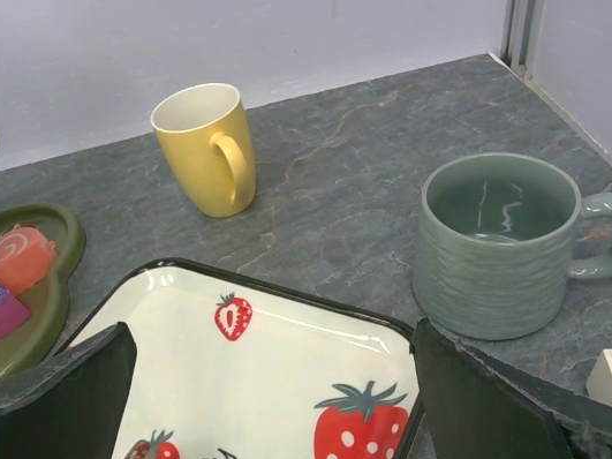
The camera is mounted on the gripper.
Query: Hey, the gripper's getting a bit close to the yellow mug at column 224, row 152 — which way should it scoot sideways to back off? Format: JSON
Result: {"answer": "right"}
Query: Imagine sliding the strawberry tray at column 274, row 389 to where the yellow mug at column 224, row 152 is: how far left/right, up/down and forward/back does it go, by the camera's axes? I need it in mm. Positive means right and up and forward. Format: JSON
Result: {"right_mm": -40, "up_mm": 173, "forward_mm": 56}
